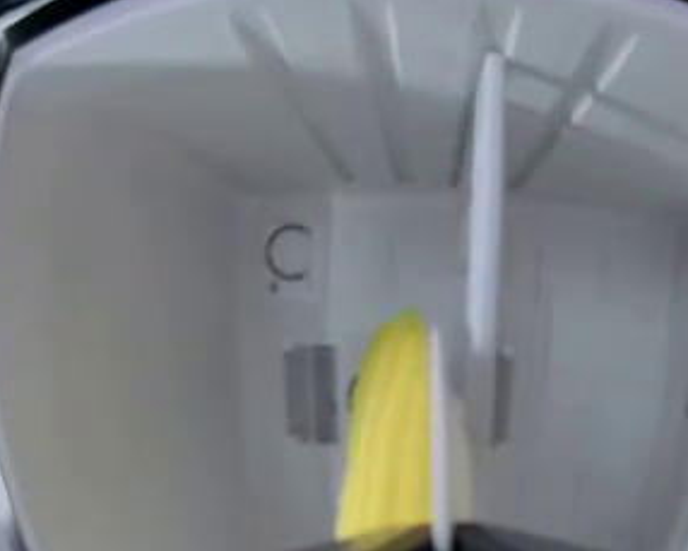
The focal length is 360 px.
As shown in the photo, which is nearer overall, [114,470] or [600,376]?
[114,470]

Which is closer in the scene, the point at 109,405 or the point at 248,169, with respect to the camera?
the point at 109,405

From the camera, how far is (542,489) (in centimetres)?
24.0

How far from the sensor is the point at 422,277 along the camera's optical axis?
0.921ft

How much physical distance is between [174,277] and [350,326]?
13.3 cm

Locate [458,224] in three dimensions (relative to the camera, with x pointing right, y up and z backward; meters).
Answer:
(0.087, 0.041, -0.275)

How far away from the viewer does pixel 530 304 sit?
0.253 metres

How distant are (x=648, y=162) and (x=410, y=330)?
0.165 m

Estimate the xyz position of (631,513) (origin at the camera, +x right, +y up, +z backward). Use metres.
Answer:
(0.257, -0.215, -0.215)

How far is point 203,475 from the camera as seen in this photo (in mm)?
238

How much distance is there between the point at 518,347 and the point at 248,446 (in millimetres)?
247

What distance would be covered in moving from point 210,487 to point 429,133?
0.906ft

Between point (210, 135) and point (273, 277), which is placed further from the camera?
point (273, 277)

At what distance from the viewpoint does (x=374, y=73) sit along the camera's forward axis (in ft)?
0.450

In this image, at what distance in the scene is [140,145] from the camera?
19.1cm

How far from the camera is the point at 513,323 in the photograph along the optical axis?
0.840ft

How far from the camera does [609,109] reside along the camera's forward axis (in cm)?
12.4

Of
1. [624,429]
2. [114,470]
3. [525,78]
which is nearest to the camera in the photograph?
[525,78]

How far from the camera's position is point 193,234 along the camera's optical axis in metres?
0.253

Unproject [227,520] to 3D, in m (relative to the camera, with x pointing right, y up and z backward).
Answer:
(-0.104, -0.188, -0.252)

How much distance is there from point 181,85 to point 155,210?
88 millimetres

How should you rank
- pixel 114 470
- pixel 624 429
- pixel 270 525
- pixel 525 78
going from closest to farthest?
pixel 525 78 < pixel 114 470 < pixel 624 429 < pixel 270 525

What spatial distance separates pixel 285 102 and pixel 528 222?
19.3 cm
